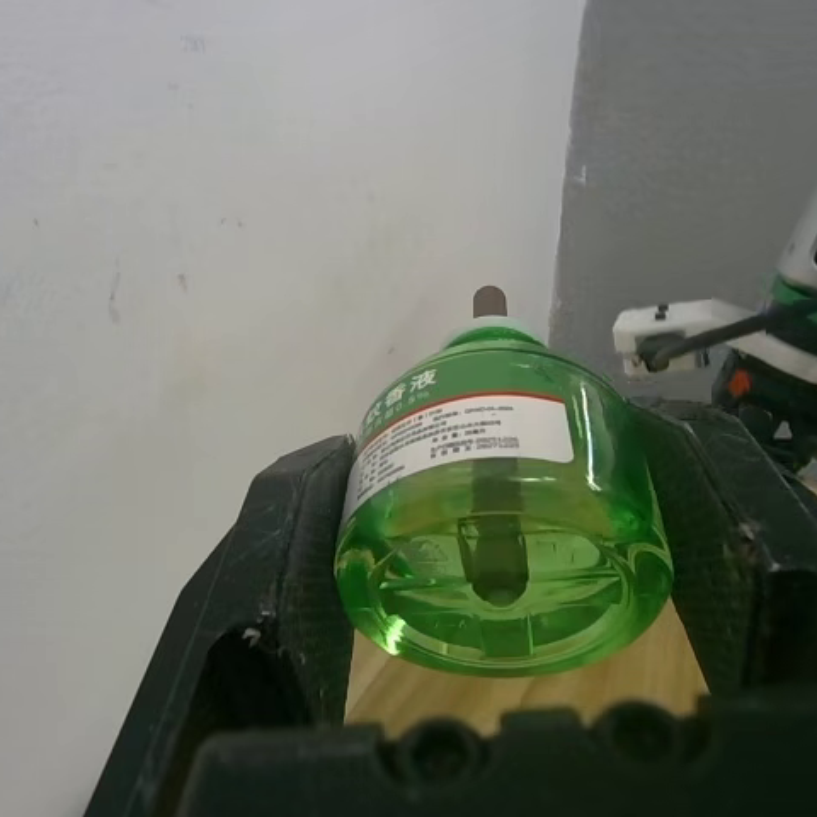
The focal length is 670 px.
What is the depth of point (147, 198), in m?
0.30
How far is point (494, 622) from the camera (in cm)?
9.0
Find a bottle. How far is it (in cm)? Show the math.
Pixel: (501, 545)
Edges: (339, 539), (646, 463)
Size in pixels = √((646 - 339)² + (539 - 463)²) = 316 px
Actual size ≈ 4.0 cm
Depth = focal length × actual size / size in pixels = 670 × 4.0 / 316 = 8.5 cm
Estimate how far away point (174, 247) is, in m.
0.31
